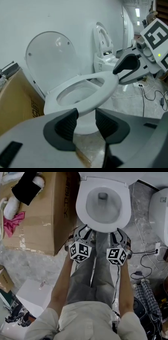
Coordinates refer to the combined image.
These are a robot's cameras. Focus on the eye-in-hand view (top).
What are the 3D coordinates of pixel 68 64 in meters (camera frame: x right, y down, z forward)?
(-0.120, -0.148, 0.421)

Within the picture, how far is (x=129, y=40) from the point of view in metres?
2.764

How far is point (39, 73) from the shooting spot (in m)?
0.308

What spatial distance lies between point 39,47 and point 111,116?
0.440m

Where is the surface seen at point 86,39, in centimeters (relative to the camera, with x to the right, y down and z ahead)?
(3.5, -64.1, 69.4)

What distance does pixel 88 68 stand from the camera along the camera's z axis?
96.6cm

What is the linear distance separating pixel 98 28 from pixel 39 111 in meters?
1.155

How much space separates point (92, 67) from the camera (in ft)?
3.407

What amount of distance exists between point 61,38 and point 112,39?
4.955 feet

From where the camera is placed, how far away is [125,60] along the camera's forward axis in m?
0.149

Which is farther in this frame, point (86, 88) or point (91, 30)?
point (91, 30)

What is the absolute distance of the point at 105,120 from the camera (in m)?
0.077

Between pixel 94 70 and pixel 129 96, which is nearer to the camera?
pixel 129 96

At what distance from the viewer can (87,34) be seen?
66.5 centimetres

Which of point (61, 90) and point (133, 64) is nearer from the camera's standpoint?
point (133, 64)

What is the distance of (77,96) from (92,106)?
444mm

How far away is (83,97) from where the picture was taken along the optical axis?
54.5 cm
